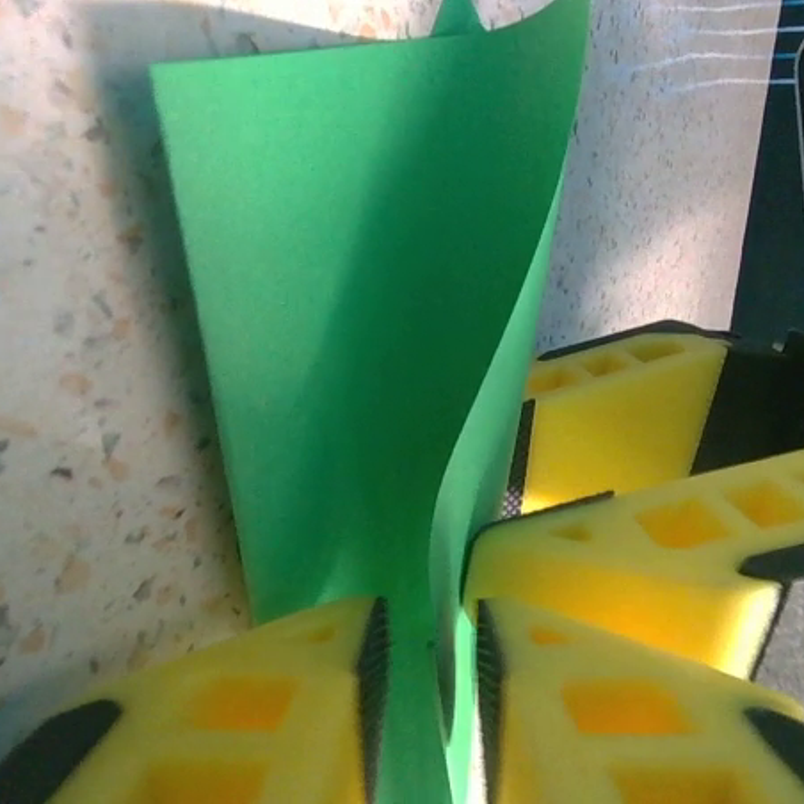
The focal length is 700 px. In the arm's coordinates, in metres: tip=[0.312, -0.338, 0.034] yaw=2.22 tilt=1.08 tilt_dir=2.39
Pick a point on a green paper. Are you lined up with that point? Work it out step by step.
Green paper: at (353, 306)
Going straight down, the gripper lands at: (320, 590)
Error right in the image ≈ 0.009 m
Error up in the image ≈ 0.041 m
Image right, in the arm's axes = (cos(yaw), sin(yaw)) = (cos(2.22), sin(2.22)) = (-0.605, 0.797)
Image up, in the arm's axes = (-sin(yaw), cos(yaw)) = (-0.797, -0.605)
Move = error right × image right + error up × image up = 0.009 × (-0.605, 0.797) + 0.041 × (-0.797, -0.605) = (-0.038, -0.018) m
Goal = tip + move = (0.312, -0.338) + (-0.038, -0.018) = (0.274, -0.356) m
Distance to move = √((-0.038)² + (-0.018)²) = 0.042 m
Lined up (within 0.02 m)? 0.042 ≥ 0.02, so no
